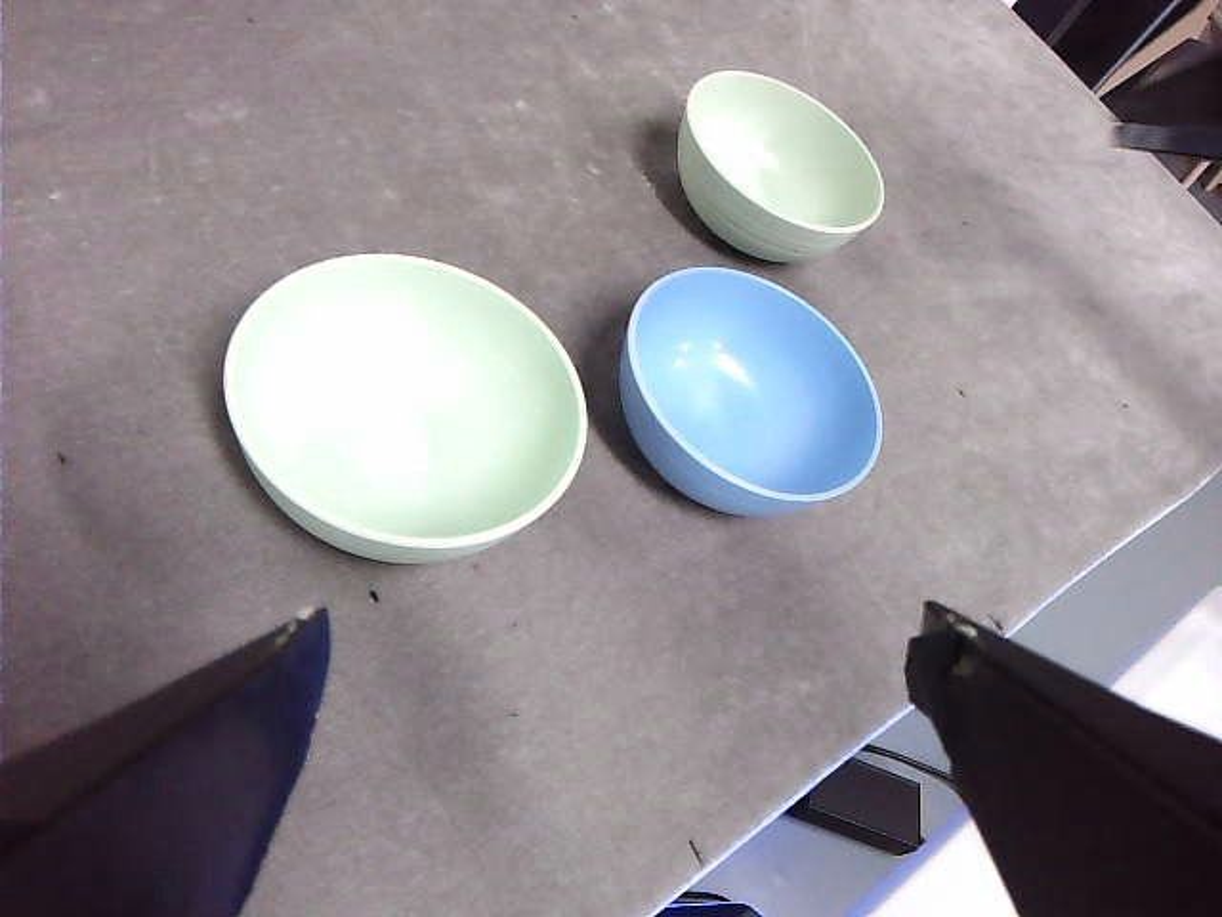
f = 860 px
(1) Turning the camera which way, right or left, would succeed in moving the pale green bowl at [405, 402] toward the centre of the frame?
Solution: Left
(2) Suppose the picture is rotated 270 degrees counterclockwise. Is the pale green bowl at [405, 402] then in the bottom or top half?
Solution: Top
